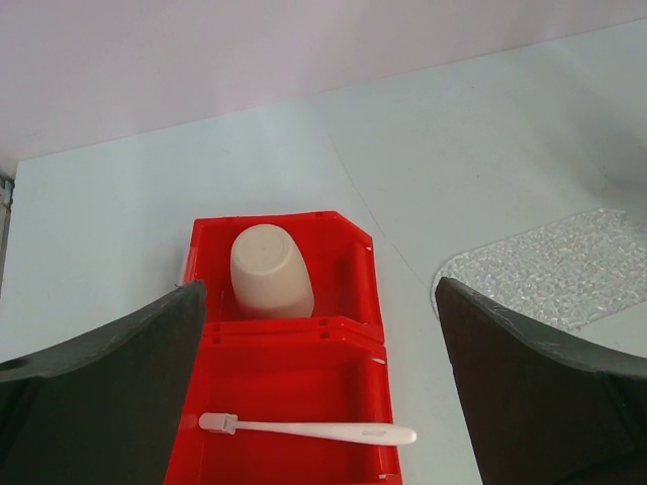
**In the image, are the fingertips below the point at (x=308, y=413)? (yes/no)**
No.

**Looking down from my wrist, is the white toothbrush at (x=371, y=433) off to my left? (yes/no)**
No

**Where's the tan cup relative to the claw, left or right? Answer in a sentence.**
For alignment with the tan cup, the direction of travel is left.

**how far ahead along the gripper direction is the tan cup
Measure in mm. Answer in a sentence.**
The remaining forward travel before the fingers are even with the tan cup is 118 millimetres.

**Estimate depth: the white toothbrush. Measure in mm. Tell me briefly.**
The depth of the white toothbrush is 296 millimetres.

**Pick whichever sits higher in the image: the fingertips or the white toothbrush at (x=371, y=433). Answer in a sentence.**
The fingertips are higher in the image.

